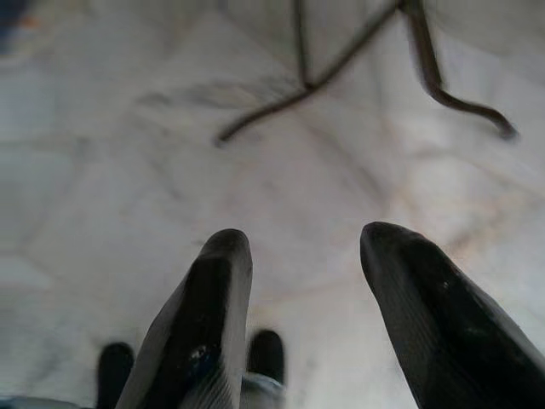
range to the surface at 487,46 - 83.0cm.
the surface at 351,360-to-surface at 294,139 depth gap - 18.7cm.
camera depth of the surface at 399,160 - 77.0cm.
the surface at 368,106 z distance from camera - 81.3cm.
the surface at 197,148 depth - 81.4cm.
depth to the surface at 266,141 - 80.7cm.
